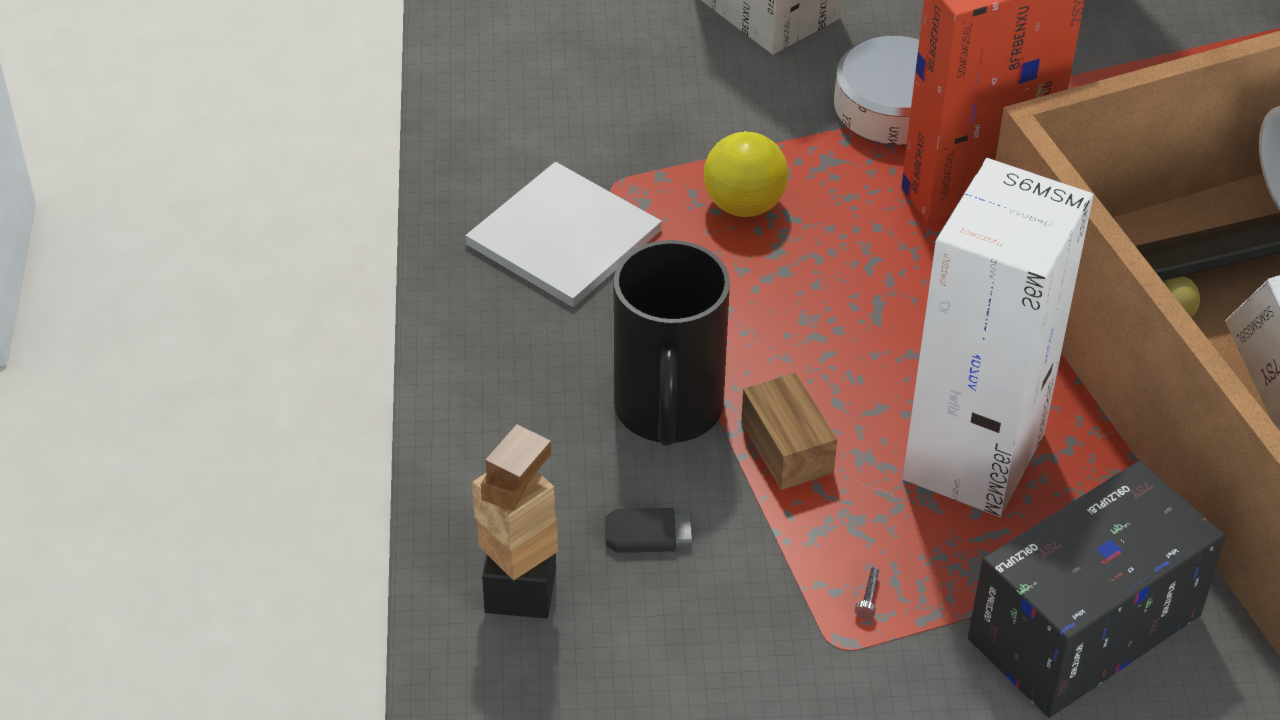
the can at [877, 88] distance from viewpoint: 1.62 m
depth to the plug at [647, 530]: 1.39 m
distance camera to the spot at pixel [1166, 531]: 1.30 m
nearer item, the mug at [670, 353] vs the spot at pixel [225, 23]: The mug at [670, 353]
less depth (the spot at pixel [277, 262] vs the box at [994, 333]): The box at [994, 333]
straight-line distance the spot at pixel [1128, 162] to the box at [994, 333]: 0.30 m
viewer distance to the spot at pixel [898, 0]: 1.74 m
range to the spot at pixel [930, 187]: 1.56 m
